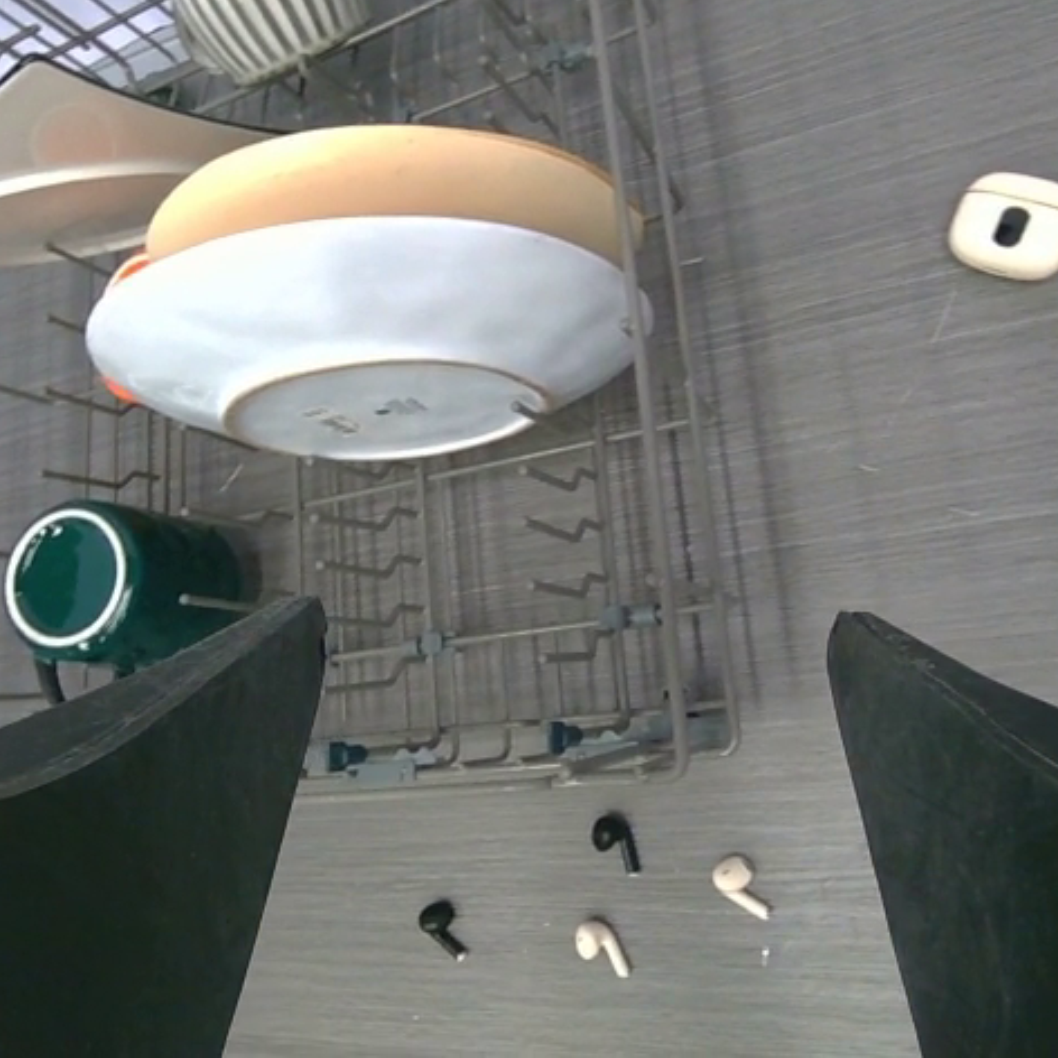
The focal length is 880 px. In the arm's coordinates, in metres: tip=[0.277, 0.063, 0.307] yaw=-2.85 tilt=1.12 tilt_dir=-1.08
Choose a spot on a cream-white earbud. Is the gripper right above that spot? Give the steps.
Cream-white earbud: at (731, 877)
Spot straight below the gripper: (820, 673)
Error right in the picture ≈ -0.044 m
Error up in the picture ≈ -0.093 m
Picture right, in the arm's axes = (cos(yaw), sin(yaw)) = (cos(-2.85), sin(-2.85)) = (-0.958, -0.287)
Picture up, in the arm's axes = (-sin(yaw), cos(yaw)) = (0.287, -0.958)
Move = error right × picture right + error up × picture up = -0.044 × (-0.958, -0.287) + (-0.093) × (0.287, -0.958) = (0.015, 0.102) m
Target = tip + move = (0.277, 0.063) + (0.015, 0.102) = (0.292, 0.165) m
Distance to move = √(0.015² + 0.102²) = 0.103 m
Lined up (within 0.02 m)? 0.103 ≥ 0.02, so no
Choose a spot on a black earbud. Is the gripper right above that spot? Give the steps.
Black earbud: at (613, 832)
Spot straight below the gripper: (820, 673)
Error right in the picture ≈ -0.103 m
Error up in the picture ≈ -0.078 m
Picture right, in the arm's axes = (cos(yaw), sin(yaw)) = (cos(-2.85), sin(-2.85)) = (-0.958, -0.287)
Picture up, in the arm's axes = (-sin(yaw), cos(yaw)) = (0.287, -0.958)
Move = error right × picture right + error up × picture up = -0.103 × (-0.958, -0.287) + (-0.078) × (0.287, -0.958) = (0.076, 0.104) m
Target = tip + move = (0.277, 0.063) + (0.076, 0.104) = (0.353, 0.167) m
Distance to move = √(0.076² + 0.104²) = 0.129 m
Lined up (within 0.02 m)? 0.129 ≥ 0.02, so no
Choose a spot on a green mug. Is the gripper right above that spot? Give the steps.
Green mug: at (99, 574)
Spot straight below the gripper: (820, 673)
Error right in the picture ≈ -0.328 m
Error up in the picture ≈ 0.046 m
Picture right, in the arm's axes = (cos(yaw), sin(yaw)) = (cos(-2.85), sin(-2.85)) = (-0.958, -0.287)
Picture up, in the arm's axes = (-sin(yaw), cos(yaw)) = (0.287, -0.958)
Move = error right × picture right + error up × picture up = -0.328 × (-0.958, -0.287) + 0.046 × (0.287, -0.958) = (0.327, 0.050) m
Target = tip + move = (0.277, 0.063) + (0.327, 0.050) = (0.604, 0.113) m
Distance to move = √(0.327² + 0.050²) = 0.331 m
Lined up (within 0.02 m)? 0.331 ≥ 0.02, so no
